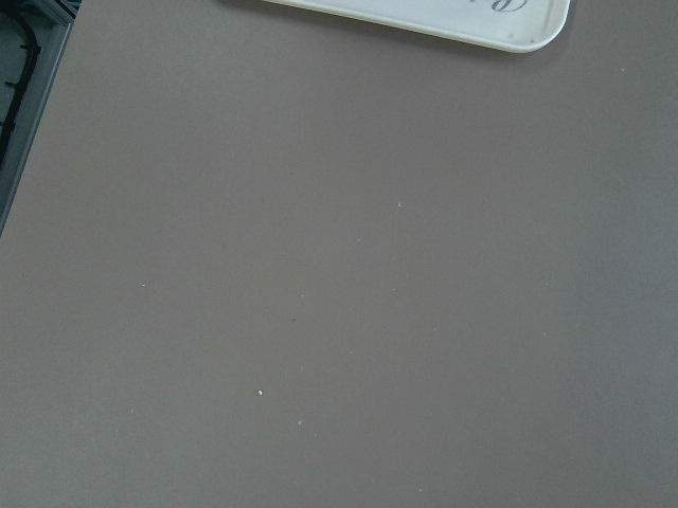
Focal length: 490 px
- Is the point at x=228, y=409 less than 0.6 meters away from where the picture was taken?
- Yes
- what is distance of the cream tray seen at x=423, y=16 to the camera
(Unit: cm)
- 39.4 centimeters
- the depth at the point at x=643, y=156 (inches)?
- 14.8 inches
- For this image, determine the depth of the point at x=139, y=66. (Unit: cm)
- 41.0 centimeters
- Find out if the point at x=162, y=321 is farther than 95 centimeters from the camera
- No
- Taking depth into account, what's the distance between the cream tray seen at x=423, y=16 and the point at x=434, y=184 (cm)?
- 13.6 centimeters
